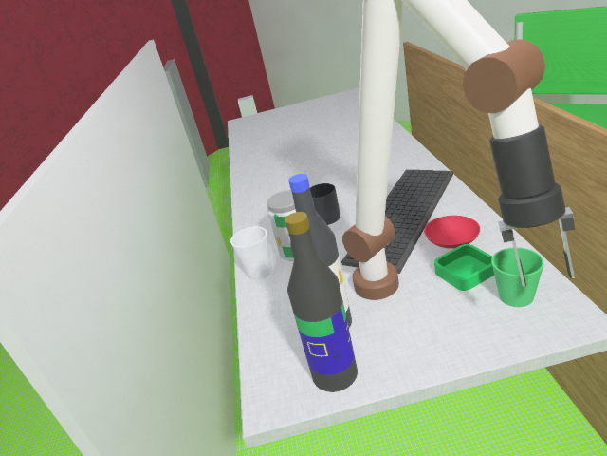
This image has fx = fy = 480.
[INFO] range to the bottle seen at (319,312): 666 mm
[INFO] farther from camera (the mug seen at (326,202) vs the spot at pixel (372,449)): The spot at pixel (372,449)
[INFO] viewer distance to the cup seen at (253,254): 1004 mm
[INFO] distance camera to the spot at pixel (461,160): 1768 mm
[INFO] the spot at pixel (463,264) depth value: 945 mm
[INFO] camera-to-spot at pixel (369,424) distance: 1485 mm
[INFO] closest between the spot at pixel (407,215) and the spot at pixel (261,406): The spot at pixel (261,406)
